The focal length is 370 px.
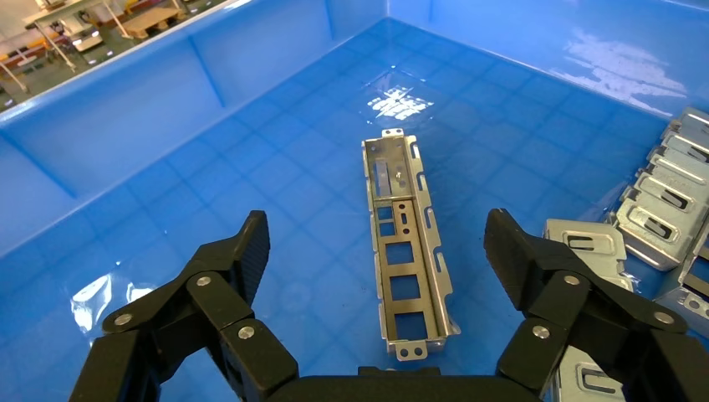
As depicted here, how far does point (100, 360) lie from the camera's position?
80 millimetres

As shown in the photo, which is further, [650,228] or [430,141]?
[430,141]

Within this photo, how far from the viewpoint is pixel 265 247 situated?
5.92 inches

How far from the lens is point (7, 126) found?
0.201 m

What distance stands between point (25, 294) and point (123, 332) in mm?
192

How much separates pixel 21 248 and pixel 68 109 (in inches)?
3.94

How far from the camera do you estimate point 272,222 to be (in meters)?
0.229

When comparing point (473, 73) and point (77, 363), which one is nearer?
point (77, 363)

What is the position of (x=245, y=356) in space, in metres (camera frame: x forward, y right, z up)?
(0.079, -0.024, -0.033)

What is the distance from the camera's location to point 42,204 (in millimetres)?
234

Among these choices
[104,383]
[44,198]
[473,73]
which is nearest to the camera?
[104,383]

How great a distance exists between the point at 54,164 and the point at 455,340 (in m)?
0.260

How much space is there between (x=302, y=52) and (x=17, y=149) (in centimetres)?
20.9

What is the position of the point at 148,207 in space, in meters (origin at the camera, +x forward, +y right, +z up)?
(0.247, -0.141, -0.001)

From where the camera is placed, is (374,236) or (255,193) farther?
(255,193)

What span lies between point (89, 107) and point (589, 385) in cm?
30.4

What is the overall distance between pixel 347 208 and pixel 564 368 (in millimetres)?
138

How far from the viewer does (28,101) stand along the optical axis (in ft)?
0.686

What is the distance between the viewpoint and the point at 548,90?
0.895ft

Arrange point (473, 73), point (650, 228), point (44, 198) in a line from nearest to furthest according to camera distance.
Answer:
point (650, 228) → point (44, 198) → point (473, 73)

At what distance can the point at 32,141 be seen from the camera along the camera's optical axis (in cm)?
21.3

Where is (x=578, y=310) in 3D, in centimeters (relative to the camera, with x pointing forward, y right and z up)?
(9.3, 5.7, -2.7)

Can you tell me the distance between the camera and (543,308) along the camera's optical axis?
93mm
